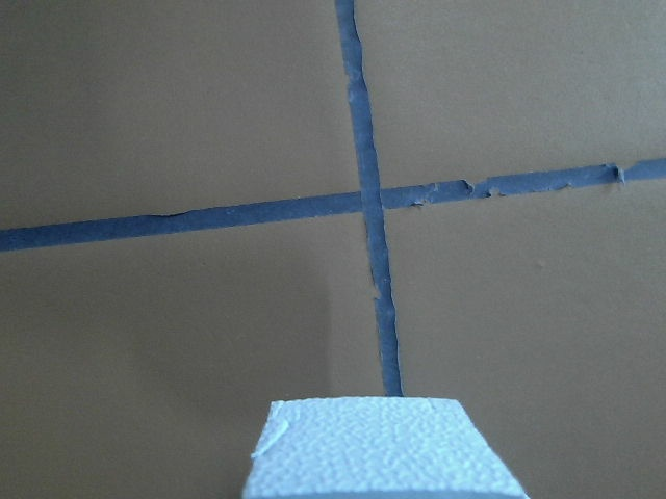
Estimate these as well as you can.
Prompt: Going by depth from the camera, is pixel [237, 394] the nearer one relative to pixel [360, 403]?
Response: no

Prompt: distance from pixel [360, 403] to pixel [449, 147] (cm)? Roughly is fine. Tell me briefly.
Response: The 3D distance between pixel [360, 403] and pixel [449, 147] comes to 14cm.

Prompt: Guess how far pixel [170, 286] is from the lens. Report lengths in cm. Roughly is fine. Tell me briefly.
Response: From the lens, pixel [170, 286] is about 23cm away.

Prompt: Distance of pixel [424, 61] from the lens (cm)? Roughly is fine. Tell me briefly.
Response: In this image, the depth of pixel [424, 61] is roughly 24cm.

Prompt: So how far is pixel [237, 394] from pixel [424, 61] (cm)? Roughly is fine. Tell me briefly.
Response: Pixel [424, 61] lies at a distance from pixel [237, 394] of about 19cm.

